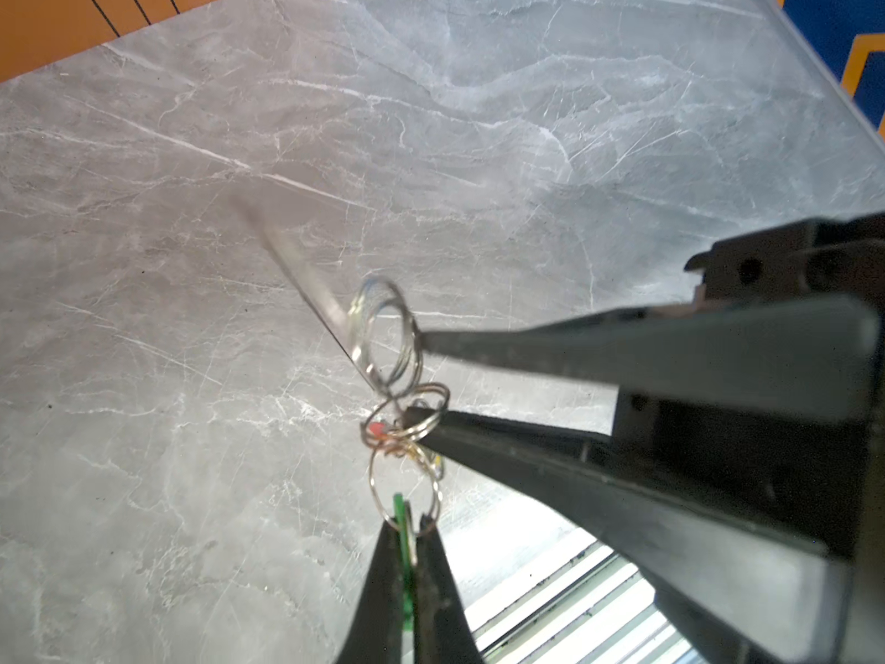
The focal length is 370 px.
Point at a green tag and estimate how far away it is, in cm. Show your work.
Location: (402, 510)
Endpoints: (400, 494), (410, 631)
Apparent size = √((410 - 400)² + (631 - 494)²) = 137 px
True size ≈ 3.0 cm
Depth = focal length · true size / apparent size = 370 · 3.0 / 137 = 8.1 cm
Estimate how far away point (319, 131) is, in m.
0.437
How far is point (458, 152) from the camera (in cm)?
44.4
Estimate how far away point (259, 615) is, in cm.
34.2
